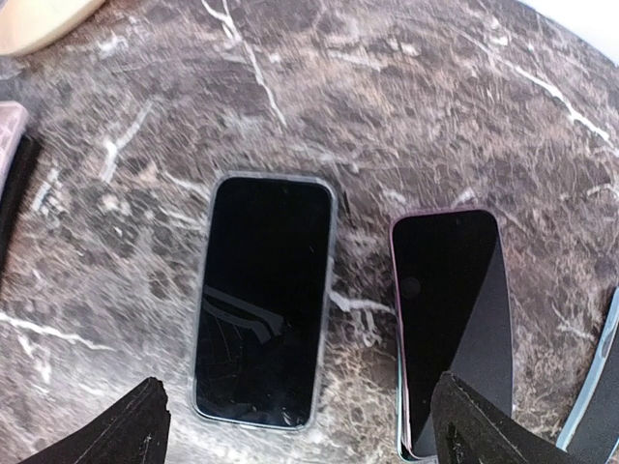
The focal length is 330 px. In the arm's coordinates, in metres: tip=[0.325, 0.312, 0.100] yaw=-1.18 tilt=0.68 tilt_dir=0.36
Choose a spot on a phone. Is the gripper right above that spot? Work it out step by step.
Phone: pixel (263, 314)
Where the gripper would land: (298, 361)
Error right in the picture ≈ -0.019 m
Error up in the picture ≈ 0.026 m
Picture right, in the arm's axes = (cos(yaw), sin(yaw)) = (cos(-1.18), sin(-1.18)) = (0.381, -0.925)
Picture up, in the arm's axes = (-sin(yaw), cos(yaw)) = (0.925, 0.381)
Move = error right * picture right + error up * picture up = -0.019 * (0.381, -0.925) + 0.026 * (0.925, 0.381) = (0.017, 0.027) m
Goal = tip + move = (0.325, 0.312) + (0.017, 0.027) = (0.342, 0.339) m
Length of the move = sqrt(0.017^2 + 0.027^2) = 0.032 m
Lined up (within 0.02 m)? 0.032 >= 0.02, so no
